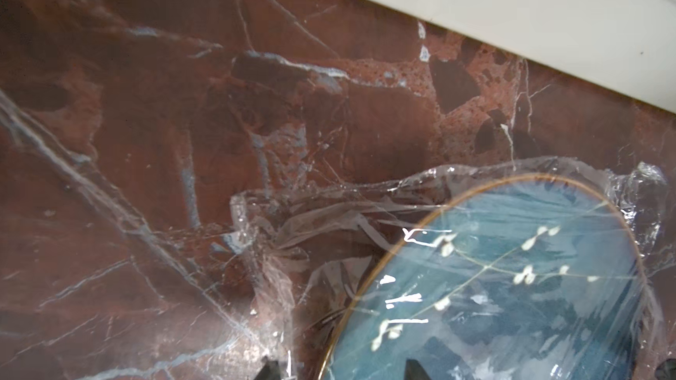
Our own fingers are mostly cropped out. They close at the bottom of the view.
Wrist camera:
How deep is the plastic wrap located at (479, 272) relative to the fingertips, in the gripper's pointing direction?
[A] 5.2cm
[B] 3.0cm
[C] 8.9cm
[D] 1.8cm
[A]
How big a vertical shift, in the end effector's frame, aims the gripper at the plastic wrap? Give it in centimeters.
0.4cm up
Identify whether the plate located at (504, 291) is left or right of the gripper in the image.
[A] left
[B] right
[B]
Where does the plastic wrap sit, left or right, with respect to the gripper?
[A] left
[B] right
[B]
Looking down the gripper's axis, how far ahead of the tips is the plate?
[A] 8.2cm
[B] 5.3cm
[B]
